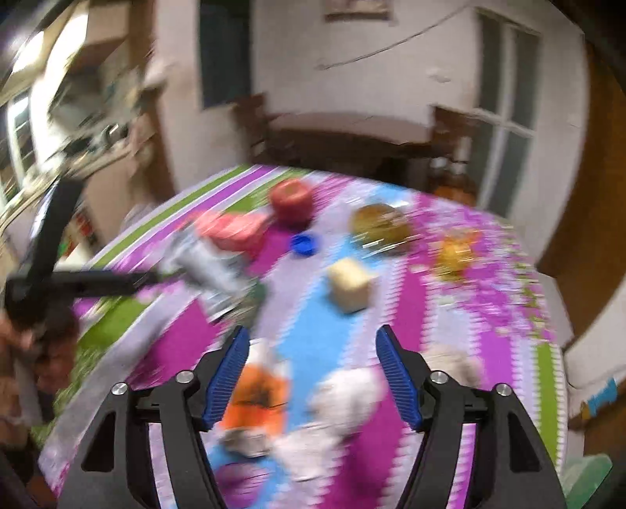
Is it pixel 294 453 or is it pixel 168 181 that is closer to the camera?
pixel 294 453

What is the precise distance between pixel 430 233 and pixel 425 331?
0.657 ft

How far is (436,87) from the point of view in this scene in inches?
55.21

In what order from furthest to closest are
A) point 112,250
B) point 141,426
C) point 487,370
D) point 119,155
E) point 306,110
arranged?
point 306,110, point 119,155, point 112,250, point 487,370, point 141,426

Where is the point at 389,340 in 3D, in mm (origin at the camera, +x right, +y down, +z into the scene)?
(34, 32, 100)

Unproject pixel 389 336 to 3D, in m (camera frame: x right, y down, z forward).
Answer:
(0.035, 0.031, 0.102)

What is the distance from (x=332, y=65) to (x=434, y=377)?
2.421m

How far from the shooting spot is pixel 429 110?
5.146 ft

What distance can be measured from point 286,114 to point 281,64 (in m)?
0.562

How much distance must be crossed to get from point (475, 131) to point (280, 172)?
2.078 metres

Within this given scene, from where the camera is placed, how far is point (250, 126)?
1.726 m

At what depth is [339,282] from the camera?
0.226 metres

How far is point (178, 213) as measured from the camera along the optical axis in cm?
43.0

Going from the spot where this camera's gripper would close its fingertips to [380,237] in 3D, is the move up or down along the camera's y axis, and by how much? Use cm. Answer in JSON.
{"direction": "up", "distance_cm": 7.5}

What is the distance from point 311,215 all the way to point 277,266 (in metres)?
0.103

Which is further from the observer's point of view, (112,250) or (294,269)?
(112,250)

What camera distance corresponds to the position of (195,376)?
7.0 cm

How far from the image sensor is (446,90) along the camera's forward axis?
1.385 m

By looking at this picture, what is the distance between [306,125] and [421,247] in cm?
110.5

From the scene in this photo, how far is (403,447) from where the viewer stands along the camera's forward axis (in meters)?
0.137

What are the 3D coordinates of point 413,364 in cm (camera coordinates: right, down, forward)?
(3.9, 3.8, 8.2)

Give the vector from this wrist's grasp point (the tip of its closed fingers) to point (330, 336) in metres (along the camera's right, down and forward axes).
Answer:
(0.016, 0.030, 0.094)

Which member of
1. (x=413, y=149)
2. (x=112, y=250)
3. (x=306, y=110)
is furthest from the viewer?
(x=306, y=110)

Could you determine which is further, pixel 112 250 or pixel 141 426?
pixel 112 250

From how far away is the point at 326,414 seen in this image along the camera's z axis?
134mm

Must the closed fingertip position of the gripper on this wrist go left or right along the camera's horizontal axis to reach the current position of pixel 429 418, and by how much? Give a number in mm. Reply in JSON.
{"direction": "right", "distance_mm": 35}

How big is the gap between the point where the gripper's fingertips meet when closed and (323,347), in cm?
9.3
